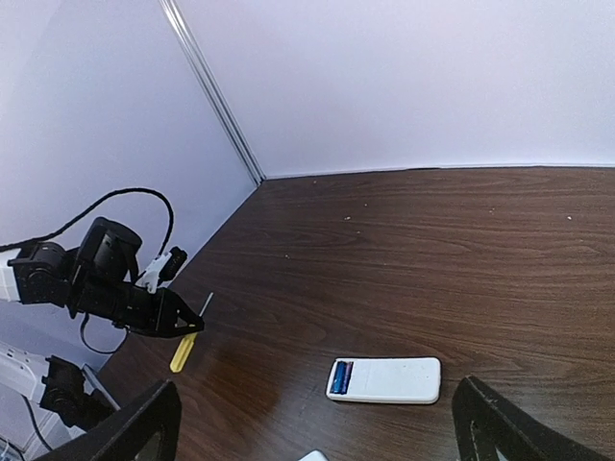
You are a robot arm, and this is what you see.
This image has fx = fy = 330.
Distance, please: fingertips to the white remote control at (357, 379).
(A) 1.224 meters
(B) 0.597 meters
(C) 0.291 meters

(C) 0.291 meters

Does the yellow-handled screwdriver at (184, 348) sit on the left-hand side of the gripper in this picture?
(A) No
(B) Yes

(B) Yes

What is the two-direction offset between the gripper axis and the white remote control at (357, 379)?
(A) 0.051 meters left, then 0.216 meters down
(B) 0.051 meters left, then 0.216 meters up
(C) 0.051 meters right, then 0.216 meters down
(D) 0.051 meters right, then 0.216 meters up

(C) 0.051 meters right, then 0.216 meters down

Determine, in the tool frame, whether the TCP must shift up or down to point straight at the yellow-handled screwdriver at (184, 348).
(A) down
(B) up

(A) down

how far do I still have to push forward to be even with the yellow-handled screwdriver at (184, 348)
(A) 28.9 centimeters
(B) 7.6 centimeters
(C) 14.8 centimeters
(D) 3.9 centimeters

(A) 28.9 centimeters

